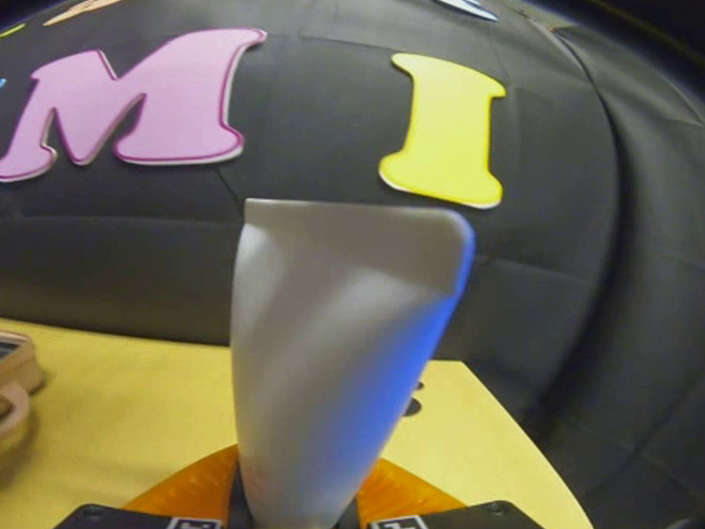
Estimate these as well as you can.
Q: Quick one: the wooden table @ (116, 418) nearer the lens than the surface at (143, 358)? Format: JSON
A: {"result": true}
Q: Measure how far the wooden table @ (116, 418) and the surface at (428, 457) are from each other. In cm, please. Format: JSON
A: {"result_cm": 29.5}
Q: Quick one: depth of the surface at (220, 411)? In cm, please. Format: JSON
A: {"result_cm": 26.2}
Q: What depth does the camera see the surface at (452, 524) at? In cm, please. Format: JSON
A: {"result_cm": 5.5}
